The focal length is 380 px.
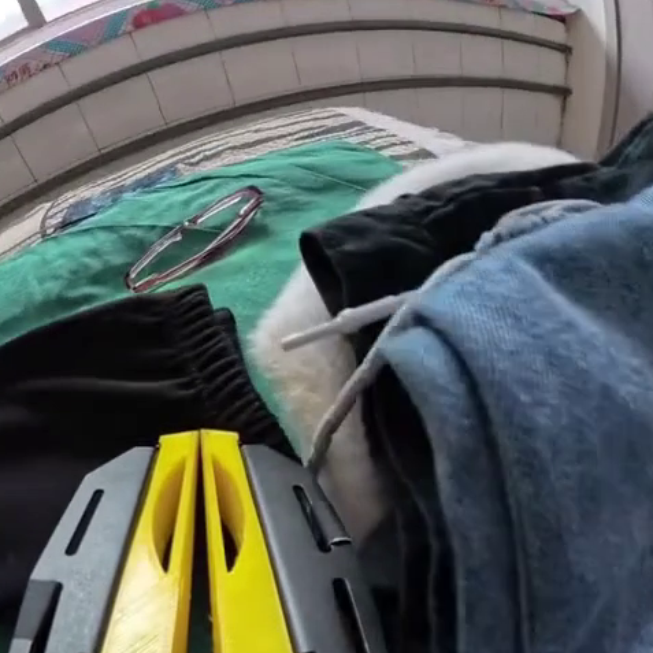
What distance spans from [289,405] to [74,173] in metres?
1.31

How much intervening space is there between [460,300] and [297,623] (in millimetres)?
76

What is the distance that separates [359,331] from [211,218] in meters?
0.28

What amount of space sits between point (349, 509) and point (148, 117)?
1.31 metres

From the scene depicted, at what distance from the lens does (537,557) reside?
0.223 ft

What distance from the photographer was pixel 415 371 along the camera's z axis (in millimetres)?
89

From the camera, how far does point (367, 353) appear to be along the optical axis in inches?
5.51

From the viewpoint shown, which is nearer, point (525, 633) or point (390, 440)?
point (525, 633)

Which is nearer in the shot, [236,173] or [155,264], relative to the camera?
[155,264]

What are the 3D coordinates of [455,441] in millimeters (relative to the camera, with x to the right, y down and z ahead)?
(29, 23, 82)

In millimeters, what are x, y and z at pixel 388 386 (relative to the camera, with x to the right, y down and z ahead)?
(22, 20, 135)

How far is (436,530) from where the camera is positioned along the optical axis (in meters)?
0.10

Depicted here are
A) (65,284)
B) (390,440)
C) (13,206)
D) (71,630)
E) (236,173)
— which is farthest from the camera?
(13,206)

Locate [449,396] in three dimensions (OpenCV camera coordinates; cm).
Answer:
(2.7, 1.4, 8.4)

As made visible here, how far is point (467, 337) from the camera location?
0.278ft

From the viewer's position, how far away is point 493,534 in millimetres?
75

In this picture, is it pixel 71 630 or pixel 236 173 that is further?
pixel 236 173

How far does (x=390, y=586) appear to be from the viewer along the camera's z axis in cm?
10.4

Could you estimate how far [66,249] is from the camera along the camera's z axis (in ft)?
1.23

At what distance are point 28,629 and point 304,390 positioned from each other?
0.397 feet

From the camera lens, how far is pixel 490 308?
0.292 feet

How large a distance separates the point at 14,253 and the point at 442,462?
0.58 m

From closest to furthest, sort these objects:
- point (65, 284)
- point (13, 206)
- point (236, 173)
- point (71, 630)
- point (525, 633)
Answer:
1. point (71, 630)
2. point (525, 633)
3. point (65, 284)
4. point (236, 173)
5. point (13, 206)
